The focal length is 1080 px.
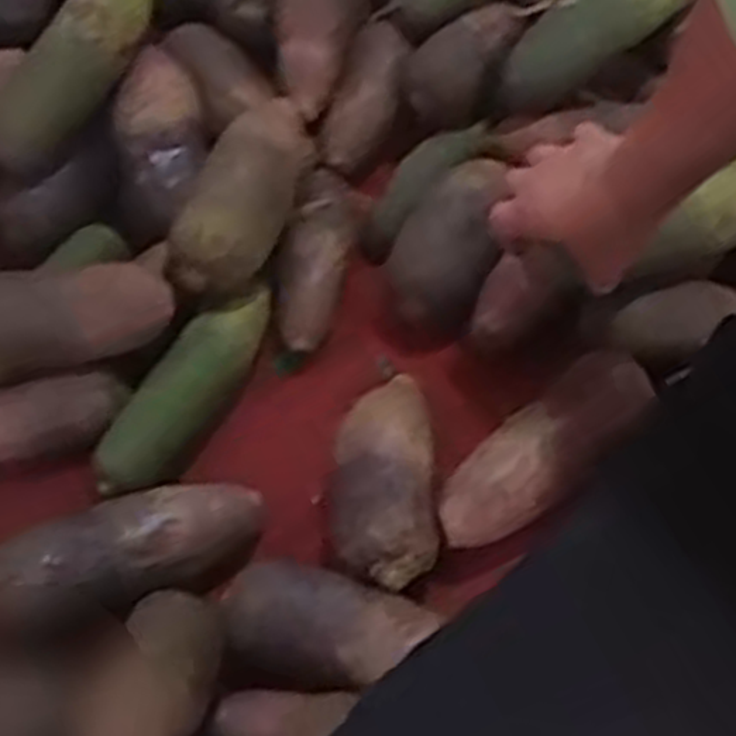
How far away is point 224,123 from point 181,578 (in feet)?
1.189

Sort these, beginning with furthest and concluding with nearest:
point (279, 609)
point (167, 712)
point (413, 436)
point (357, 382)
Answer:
point (357, 382) → point (413, 436) → point (279, 609) → point (167, 712)

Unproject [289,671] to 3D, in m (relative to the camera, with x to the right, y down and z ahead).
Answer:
(-0.047, 0.182, 0.637)

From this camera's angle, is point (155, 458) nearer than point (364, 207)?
Yes

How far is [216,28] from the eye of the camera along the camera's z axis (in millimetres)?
911

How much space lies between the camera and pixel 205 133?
2.734 ft

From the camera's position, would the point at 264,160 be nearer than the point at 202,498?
No

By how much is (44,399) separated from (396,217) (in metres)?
0.301

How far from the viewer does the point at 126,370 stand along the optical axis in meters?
0.764

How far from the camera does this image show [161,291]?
75.4 cm

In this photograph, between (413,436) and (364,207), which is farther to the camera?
(364,207)

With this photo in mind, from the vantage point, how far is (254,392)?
78.4 centimetres

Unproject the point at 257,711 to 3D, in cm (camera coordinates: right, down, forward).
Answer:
(-6.4, 20.0, 61.8)

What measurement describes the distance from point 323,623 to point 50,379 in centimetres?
26.6

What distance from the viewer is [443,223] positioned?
31.54 inches

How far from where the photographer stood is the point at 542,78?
2.749 feet

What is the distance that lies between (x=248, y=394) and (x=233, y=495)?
0.101 meters

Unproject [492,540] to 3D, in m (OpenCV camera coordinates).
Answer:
(0.079, 0.110, 0.693)

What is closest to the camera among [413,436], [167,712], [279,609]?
[167,712]

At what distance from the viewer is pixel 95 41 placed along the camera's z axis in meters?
0.820

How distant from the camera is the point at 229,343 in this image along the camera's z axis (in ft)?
2.561

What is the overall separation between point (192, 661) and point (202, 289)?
0.285 metres

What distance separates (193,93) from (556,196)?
12.85 inches
